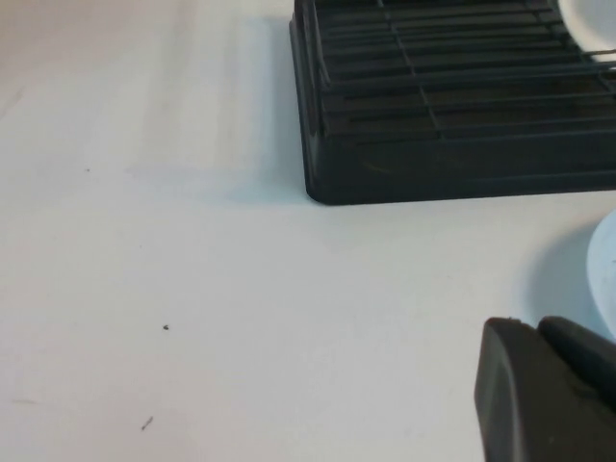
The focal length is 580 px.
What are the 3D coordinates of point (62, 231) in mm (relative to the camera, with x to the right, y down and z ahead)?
(-174, -4, 414)

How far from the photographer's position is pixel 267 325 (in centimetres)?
32.4

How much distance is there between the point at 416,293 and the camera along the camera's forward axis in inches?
13.06

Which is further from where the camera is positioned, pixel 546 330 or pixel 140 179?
pixel 140 179

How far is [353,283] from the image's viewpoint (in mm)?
342

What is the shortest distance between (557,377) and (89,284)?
330 mm

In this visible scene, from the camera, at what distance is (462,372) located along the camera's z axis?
0.958ft

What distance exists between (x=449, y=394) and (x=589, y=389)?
0.678 ft

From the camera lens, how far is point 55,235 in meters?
0.41

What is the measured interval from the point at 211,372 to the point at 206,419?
2.7cm

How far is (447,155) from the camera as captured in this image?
0.38m

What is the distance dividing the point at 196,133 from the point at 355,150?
175mm

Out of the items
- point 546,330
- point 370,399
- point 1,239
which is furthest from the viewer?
point 1,239

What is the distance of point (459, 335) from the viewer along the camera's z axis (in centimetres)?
30.9

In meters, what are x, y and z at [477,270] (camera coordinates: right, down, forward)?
(0.097, 0.020, 0.342)

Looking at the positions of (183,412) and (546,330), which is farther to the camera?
(183,412)

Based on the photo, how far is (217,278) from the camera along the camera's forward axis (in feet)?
1.17

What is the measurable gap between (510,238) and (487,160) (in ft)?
0.19

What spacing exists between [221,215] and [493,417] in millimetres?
318

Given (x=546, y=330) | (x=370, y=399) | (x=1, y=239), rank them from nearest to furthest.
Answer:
(x=546, y=330), (x=370, y=399), (x=1, y=239)

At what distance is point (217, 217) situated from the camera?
405 millimetres

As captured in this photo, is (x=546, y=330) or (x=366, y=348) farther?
(x=366, y=348)

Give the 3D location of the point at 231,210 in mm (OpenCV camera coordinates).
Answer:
(-55, -18, 408)
